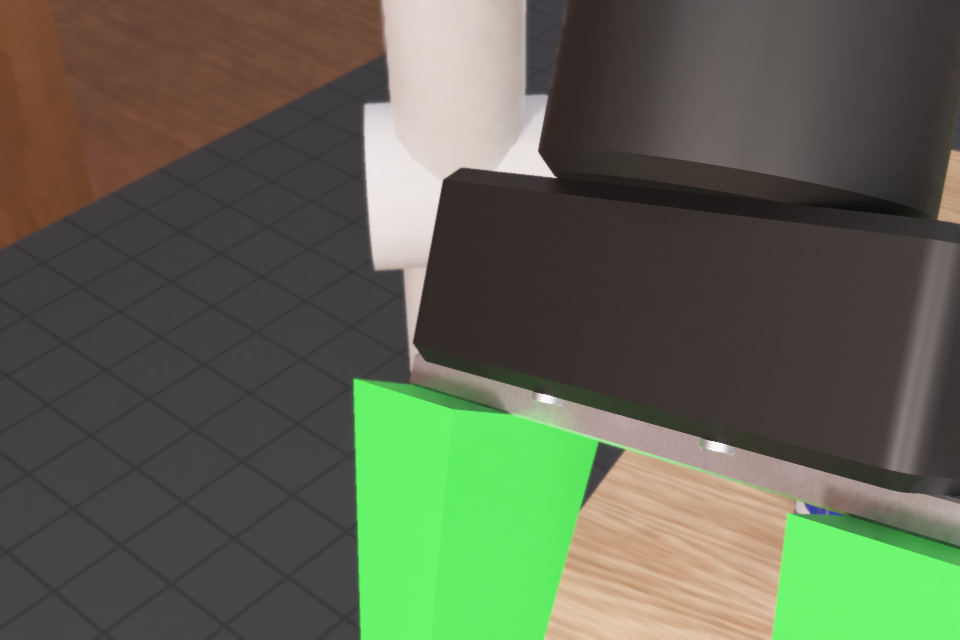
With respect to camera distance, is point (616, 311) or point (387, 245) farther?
point (387, 245)

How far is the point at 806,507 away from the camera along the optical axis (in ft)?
1.778

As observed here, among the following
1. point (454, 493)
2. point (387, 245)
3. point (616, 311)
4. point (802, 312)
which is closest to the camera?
point (802, 312)

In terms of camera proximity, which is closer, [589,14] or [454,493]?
[589,14]

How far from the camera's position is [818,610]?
0.586 ft

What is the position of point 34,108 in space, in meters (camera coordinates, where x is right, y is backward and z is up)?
(-0.440, -1.429, 0.209)

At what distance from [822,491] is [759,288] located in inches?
1.14

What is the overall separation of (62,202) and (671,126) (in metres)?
1.391

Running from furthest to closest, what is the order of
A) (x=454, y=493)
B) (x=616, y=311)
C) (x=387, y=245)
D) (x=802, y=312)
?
(x=387, y=245)
(x=454, y=493)
(x=616, y=311)
(x=802, y=312)

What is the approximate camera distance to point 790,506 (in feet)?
1.871

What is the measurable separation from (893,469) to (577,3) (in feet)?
0.264

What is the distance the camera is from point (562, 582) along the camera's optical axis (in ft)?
1.777

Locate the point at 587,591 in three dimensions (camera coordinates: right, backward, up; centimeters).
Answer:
(4.0, -53.8, -10.1)

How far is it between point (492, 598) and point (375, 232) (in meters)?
0.240

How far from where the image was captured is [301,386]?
0.638 m

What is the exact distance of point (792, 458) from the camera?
185 millimetres

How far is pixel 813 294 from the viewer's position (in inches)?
7.20

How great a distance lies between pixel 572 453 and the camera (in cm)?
25.2

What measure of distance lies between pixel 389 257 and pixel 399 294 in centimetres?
21.2

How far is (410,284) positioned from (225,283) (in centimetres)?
21.9

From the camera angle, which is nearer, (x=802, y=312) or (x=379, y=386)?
(x=802, y=312)

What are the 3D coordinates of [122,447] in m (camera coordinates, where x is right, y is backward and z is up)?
(-0.150, -0.609, -0.054)

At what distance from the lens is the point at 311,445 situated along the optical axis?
1.990 feet
